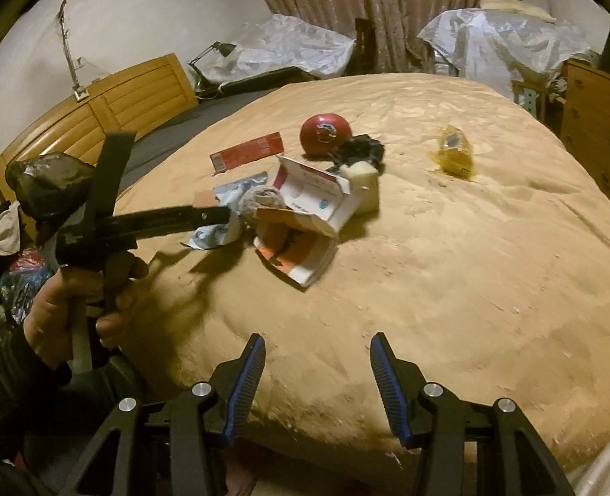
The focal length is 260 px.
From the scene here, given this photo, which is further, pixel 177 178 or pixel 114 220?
pixel 177 178

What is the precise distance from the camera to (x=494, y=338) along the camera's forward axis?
135 millimetres

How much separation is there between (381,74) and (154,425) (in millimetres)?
1397

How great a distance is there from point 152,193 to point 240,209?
36.1 cm

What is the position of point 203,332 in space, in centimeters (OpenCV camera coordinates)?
(-8.7, 7.0, 20.2)

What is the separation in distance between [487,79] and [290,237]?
6.036ft

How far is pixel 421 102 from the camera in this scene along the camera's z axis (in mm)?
577

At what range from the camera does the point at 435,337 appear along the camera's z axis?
152 millimetres

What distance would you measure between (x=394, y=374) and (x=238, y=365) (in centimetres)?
5.9

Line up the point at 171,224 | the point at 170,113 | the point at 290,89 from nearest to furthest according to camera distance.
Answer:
the point at 171,224 → the point at 290,89 → the point at 170,113

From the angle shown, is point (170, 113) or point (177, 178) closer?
point (177, 178)

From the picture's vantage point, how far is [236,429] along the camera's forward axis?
0.064 metres

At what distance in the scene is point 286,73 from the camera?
1.485 meters

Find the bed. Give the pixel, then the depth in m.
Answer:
(466, 280), 0.174 m

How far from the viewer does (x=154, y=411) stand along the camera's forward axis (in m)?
0.066

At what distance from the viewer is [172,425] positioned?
56 mm

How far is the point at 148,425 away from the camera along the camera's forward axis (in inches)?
2.27

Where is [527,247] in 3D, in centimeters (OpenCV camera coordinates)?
(20.3, -0.6, 17.6)
